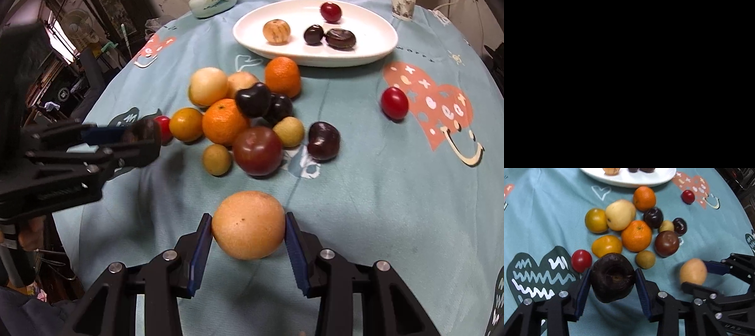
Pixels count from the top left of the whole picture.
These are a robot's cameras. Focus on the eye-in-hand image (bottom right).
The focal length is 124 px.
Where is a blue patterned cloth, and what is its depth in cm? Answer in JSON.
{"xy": [542, 202], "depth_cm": 22.3}
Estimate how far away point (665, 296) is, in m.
0.07
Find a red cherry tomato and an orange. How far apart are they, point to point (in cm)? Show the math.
Red cherry tomato: pixel (581, 260), depth ~ 15.9 cm
Orange: pixel (637, 235), depth ~ 16.5 cm
Offset in the image plane ~ 8.1 cm
Depth offset = 16.5 - 15.9 = 0.6 cm
Total distance = sqrt(offset in the image plane**2 + depth offset**2) = sqrt(8.1**2 + 0.6**2) = 8.1 cm
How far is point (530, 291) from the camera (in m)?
0.15
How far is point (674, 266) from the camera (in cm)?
18.2
